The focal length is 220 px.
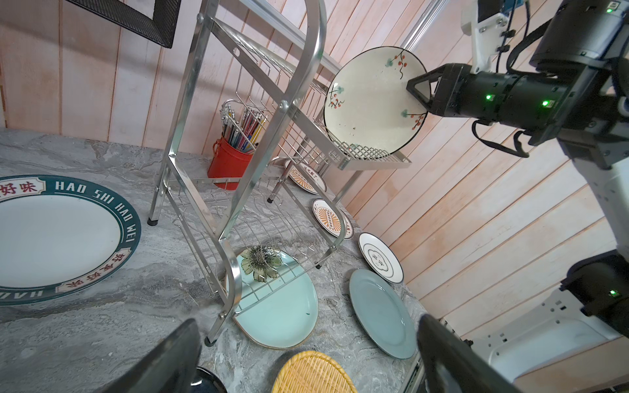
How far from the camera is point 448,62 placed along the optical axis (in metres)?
0.752

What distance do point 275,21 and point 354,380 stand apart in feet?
2.405

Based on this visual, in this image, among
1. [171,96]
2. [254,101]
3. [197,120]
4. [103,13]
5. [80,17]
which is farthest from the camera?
[254,101]

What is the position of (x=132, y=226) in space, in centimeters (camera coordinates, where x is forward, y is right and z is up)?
(36.9, -29.4, -3.7)

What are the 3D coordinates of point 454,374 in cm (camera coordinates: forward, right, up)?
(7.0, 4.7, -5.1)

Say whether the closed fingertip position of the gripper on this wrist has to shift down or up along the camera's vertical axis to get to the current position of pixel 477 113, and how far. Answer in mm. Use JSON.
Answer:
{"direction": "up", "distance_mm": 170}

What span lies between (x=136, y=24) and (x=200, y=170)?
1.021 feet

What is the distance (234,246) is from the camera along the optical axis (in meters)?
0.480

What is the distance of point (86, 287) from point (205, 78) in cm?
46.5

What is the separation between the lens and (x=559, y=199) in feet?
1.980

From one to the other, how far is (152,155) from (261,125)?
0.265 metres

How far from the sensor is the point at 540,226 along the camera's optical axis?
627mm

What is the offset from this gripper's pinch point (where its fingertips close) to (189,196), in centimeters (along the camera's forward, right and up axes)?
(21.7, -16.7, 6.0)

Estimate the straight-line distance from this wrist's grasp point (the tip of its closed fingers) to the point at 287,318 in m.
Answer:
0.365

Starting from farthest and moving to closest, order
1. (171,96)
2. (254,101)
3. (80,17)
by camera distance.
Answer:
(254,101)
(171,96)
(80,17)

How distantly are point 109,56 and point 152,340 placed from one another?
48.0cm

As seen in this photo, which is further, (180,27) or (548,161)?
(548,161)

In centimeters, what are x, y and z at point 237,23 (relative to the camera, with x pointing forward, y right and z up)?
(50.2, -16.1, 38.3)

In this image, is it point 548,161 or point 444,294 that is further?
point 444,294

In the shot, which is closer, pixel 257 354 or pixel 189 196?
pixel 189 196

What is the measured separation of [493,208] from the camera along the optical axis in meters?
0.691

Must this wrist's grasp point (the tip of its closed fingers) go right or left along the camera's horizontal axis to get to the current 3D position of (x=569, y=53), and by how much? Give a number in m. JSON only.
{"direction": "right", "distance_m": 0.280}

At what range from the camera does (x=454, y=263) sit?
0.755m

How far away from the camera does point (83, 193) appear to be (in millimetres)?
368

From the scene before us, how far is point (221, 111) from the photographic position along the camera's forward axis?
1.665 ft

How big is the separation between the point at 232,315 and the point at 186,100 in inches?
11.07

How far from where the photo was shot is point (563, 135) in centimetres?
28.1
